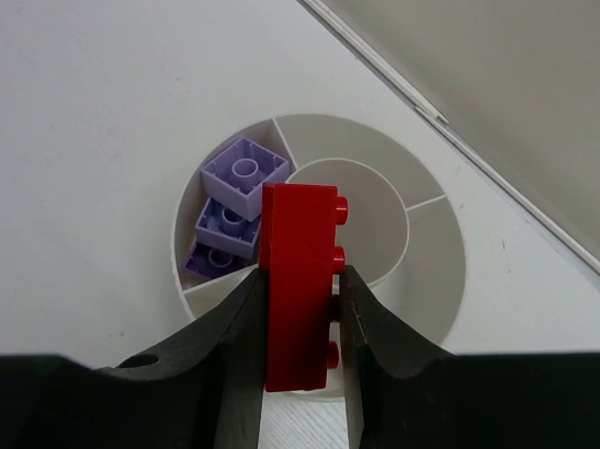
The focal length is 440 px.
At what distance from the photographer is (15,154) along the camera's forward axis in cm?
29.6

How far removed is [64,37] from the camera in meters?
0.338

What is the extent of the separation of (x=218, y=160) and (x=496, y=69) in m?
0.248

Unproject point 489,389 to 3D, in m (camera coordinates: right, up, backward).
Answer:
(0.014, -0.012, -0.032)

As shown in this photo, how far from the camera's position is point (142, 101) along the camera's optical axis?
0.330m

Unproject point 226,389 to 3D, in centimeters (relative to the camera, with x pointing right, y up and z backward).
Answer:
(-1.3, -3.0, -7.9)

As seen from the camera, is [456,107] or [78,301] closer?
[78,301]

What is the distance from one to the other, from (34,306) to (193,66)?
8.26 inches

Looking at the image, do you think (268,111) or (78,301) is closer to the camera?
(78,301)

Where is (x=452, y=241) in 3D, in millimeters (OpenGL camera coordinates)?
(81, -9, -227)

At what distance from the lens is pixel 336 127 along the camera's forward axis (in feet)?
0.792

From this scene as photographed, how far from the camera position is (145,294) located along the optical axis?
27.8cm

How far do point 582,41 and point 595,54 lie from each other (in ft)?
0.039

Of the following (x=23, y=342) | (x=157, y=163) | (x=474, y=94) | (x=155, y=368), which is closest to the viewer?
(x=155, y=368)

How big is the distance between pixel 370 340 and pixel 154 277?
226 millimetres

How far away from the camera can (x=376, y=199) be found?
0.680 feet

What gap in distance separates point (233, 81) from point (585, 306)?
1.110ft

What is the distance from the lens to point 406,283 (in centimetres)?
24.6

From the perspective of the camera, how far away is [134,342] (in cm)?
26.6

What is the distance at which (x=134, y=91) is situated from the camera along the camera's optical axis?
1.089 ft

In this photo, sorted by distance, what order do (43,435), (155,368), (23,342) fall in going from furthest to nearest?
(23,342), (155,368), (43,435)

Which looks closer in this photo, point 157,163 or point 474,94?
point 157,163

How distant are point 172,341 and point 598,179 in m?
0.364
